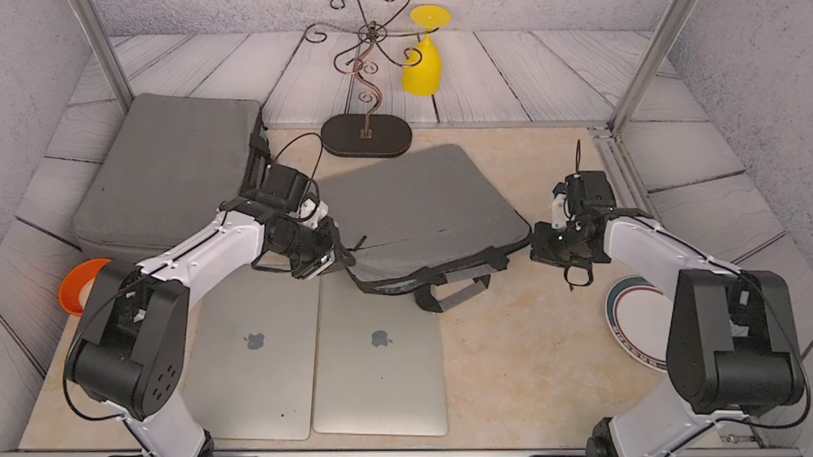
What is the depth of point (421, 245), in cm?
93.7
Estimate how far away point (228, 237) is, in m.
0.602
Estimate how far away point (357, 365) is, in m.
0.858
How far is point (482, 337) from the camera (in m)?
0.895
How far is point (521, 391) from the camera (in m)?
0.835
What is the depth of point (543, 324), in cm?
91.7
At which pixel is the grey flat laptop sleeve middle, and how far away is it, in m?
(156, 181), 1.027 m
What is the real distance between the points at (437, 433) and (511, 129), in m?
0.723
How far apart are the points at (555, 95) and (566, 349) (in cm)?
60.4
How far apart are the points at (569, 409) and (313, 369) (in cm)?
42.2
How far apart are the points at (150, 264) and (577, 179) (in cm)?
63.1
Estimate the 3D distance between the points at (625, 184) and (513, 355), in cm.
51.7
